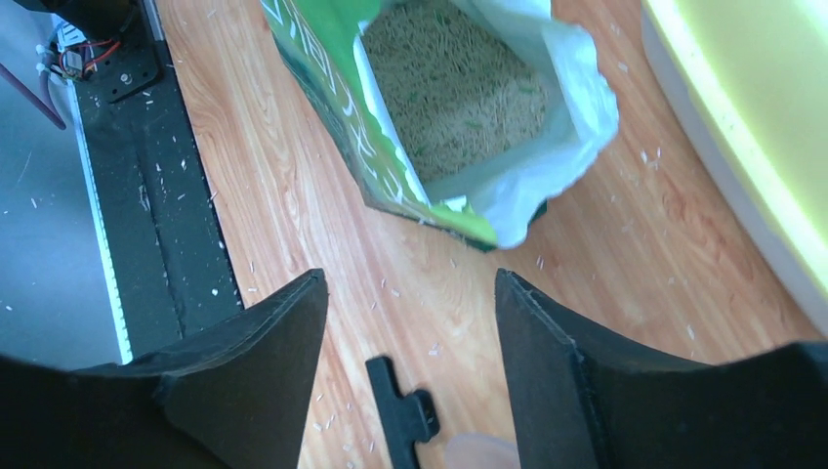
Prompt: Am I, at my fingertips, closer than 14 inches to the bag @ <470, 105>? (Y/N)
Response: Y

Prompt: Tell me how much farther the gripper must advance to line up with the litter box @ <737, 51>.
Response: 0.141 metres

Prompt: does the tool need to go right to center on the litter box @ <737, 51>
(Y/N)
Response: Y

